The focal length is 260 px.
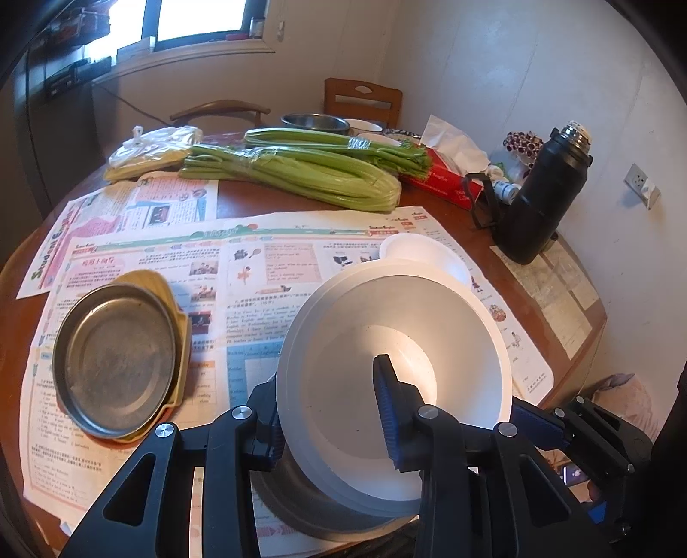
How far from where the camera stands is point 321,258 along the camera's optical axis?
0.32m

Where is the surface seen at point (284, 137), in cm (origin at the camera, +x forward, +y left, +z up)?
(47.5, 11.5, 32.6)

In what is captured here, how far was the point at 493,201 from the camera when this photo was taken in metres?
0.48

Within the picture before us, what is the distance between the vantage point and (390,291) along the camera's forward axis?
12.3 cm

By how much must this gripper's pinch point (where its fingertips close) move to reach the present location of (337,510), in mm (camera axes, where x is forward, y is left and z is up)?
(17, 1, -125)

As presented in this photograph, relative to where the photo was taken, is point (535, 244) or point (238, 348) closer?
point (238, 348)

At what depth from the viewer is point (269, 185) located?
41.8 cm

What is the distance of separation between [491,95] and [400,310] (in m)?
1.05

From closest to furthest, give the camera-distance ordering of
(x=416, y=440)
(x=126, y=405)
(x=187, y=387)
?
(x=416, y=440), (x=126, y=405), (x=187, y=387)

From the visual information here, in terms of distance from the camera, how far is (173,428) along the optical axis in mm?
65

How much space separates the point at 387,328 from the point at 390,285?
3.3 centimetres

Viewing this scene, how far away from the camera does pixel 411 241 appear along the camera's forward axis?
11.91 inches

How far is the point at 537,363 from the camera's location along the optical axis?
0.932 feet

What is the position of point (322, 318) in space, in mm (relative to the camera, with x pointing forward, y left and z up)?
(102, 6, -10)

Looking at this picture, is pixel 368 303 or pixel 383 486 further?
pixel 368 303

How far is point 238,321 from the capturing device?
0.25m

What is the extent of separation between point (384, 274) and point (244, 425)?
0.08 m

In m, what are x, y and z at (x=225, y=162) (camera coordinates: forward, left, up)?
(0.388, 0.196, 0.228)

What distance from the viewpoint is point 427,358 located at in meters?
0.15

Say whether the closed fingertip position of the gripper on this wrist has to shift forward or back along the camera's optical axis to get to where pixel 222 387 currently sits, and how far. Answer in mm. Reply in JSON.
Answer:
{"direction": "forward", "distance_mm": 73}

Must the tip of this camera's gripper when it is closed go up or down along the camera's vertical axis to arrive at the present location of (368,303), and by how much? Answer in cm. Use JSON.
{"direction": "up", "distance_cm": 3.0}

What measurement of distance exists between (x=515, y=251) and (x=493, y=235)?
0.201ft

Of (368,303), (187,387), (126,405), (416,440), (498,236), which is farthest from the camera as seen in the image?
(498,236)

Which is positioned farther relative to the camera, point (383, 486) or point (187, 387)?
point (187, 387)

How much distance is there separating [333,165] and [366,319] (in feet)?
1.09

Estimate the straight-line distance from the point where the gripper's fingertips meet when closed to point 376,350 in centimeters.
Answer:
2.4

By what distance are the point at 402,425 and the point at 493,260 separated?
433 mm
